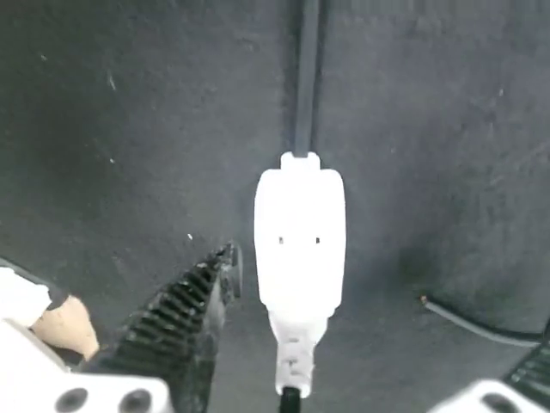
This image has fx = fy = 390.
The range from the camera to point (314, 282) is 13 centimetres.
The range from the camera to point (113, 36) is 12 centimetres.
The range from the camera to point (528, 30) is 11 centimetres.
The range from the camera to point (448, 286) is 16 centimetres.
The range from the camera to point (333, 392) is 19 centimetres.
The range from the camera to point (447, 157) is 13 centimetres.
